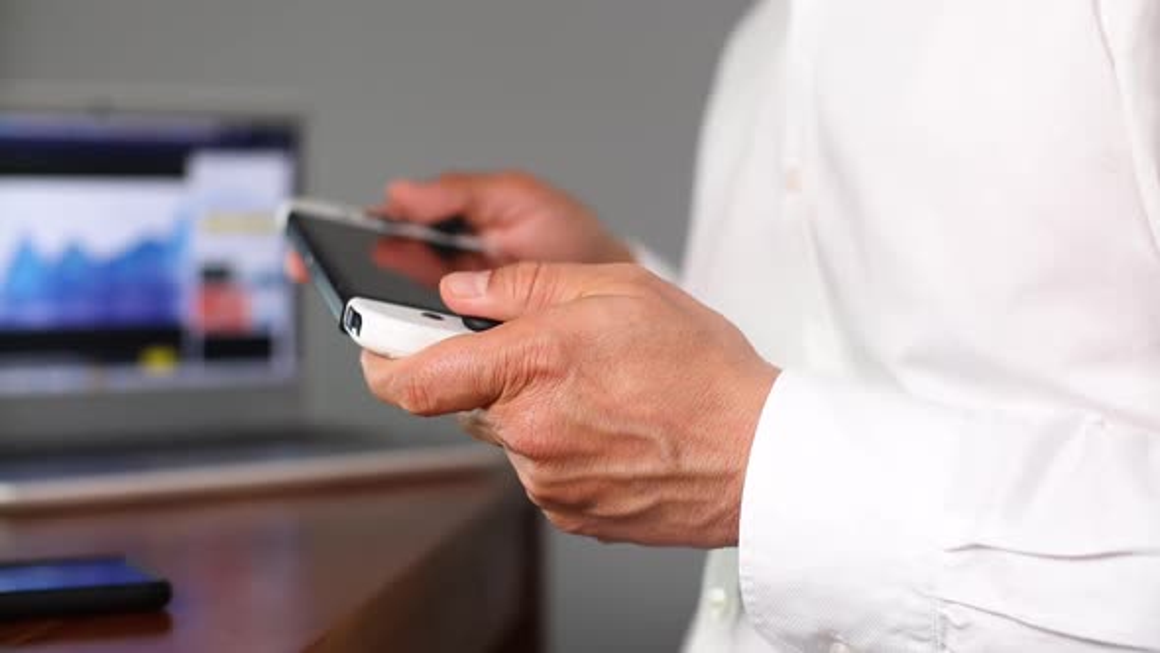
**How far away from the viewer does the smartphone @ (382, 274) sit?**
Roughly 0.735m.

